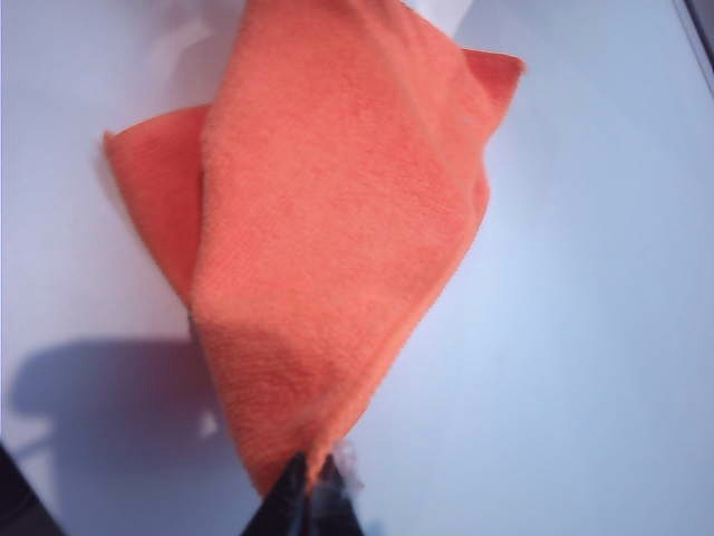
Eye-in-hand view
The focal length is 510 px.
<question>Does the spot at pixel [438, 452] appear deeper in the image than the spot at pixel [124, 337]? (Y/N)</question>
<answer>Y.</answer>
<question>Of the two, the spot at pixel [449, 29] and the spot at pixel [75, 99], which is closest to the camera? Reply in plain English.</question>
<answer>Looks like the spot at pixel [75, 99].</answer>
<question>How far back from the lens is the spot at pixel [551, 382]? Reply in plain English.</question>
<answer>Estimated at 30.8 centimetres.</answer>
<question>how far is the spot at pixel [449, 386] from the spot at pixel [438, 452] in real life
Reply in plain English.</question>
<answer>My estimate is 3.4 centimetres.</answer>
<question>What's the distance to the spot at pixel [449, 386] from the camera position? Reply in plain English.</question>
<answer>Close to 27.2 centimetres.</answer>
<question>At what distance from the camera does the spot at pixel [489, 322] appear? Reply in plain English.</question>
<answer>Close to 29.0 centimetres.</answer>
